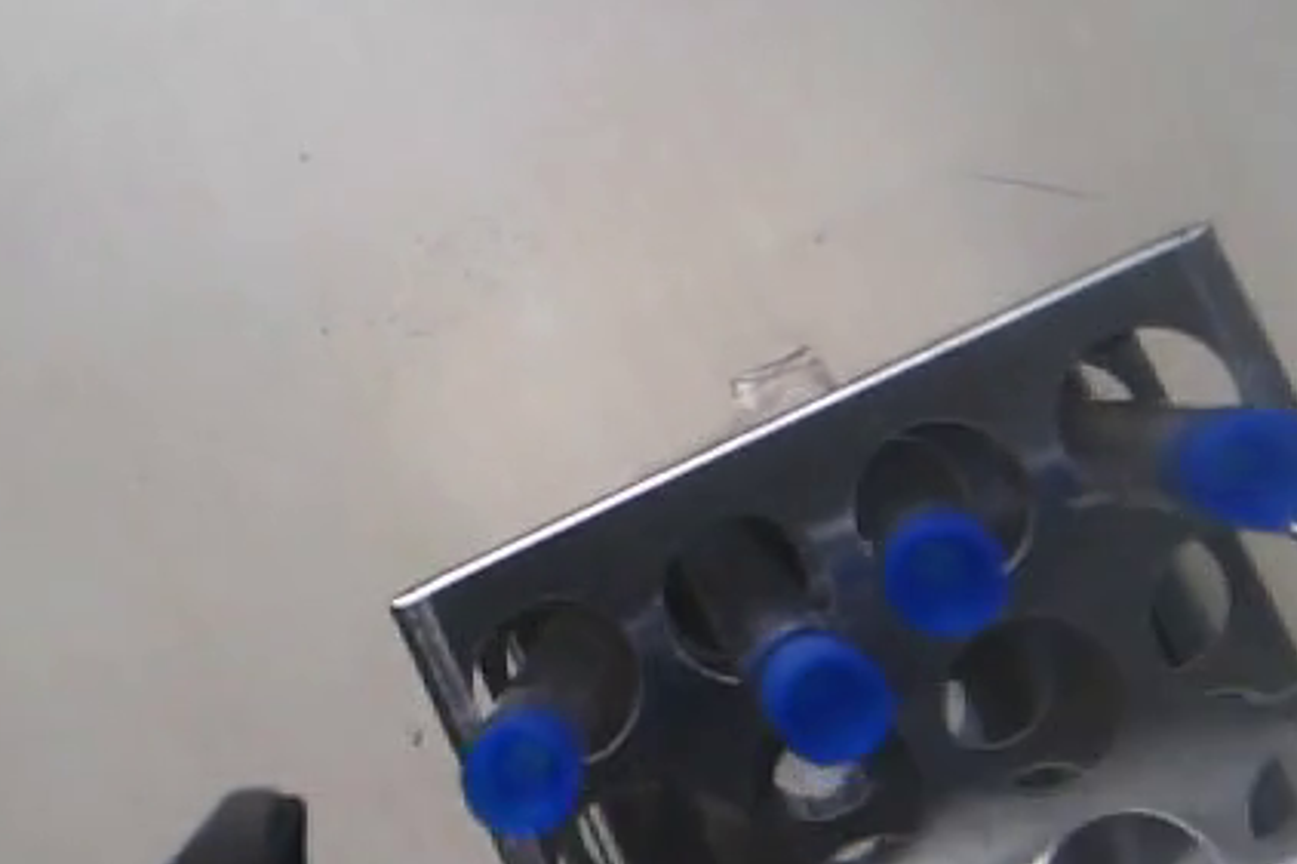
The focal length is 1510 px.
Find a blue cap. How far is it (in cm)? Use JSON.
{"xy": [1252, 465], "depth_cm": 14.5}
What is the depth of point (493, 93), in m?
0.28
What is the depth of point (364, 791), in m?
0.28
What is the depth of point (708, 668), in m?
0.19
